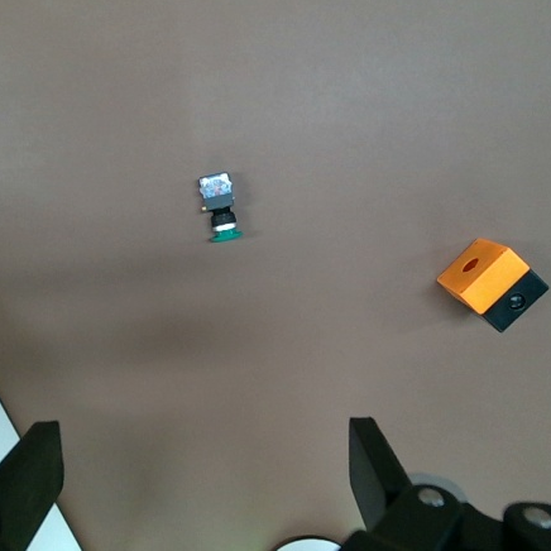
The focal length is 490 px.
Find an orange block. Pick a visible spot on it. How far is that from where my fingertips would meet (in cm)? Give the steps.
Where the fingertips would meet: at (205, 427), depth ≈ 16.4 cm
Orange block: at (489, 267), depth ≈ 51.6 cm
Ahead = object depth − fingertip depth = 51.6 − 16.4 = 35.2 cm
Right of the fingertips ≈ 27.8 cm
Down from the fingertips ≈ -4.1 cm
Straight-line distance = √(ahead² + right² + down²) = √(35.2² + 27.8² + (-4.1)²) = 45.0 cm
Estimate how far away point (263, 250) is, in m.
0.600
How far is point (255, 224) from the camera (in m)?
0.595
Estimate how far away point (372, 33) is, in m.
0.551
